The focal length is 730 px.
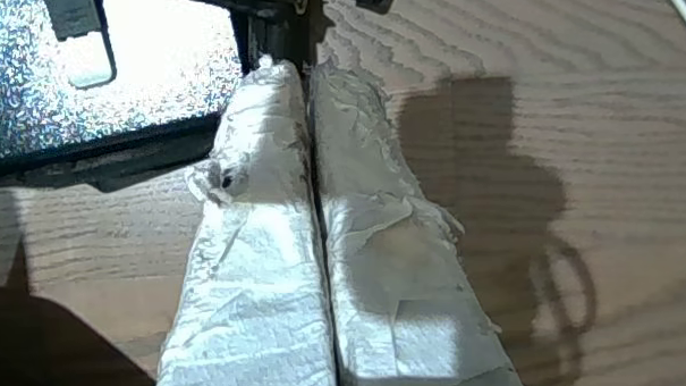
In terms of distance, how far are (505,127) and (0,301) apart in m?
0.406

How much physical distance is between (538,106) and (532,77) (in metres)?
0.021

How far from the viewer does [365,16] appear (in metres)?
0.534

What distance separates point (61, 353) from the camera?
1.832 ft

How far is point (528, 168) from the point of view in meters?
0.560

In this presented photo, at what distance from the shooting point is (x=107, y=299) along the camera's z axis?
1.815 ft

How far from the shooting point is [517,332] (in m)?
0.581

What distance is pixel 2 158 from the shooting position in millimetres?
387

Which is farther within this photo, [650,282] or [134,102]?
[650,282]

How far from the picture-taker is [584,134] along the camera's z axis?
1.831 feet

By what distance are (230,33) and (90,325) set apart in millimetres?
289

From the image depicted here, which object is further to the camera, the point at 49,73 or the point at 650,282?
the point at 650,282

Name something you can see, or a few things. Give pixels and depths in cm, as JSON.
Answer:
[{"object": "case", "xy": [11, 28], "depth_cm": 37.3}]

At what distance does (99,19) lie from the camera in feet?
1.218

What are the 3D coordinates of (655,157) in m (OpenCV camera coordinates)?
(0.225, -0.027, 0.565)

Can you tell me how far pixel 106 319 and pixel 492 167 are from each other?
314mm

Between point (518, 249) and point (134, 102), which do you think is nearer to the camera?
point (134, 102)

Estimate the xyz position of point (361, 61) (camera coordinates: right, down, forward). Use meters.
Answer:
(0.012, -0.096, 0.537)
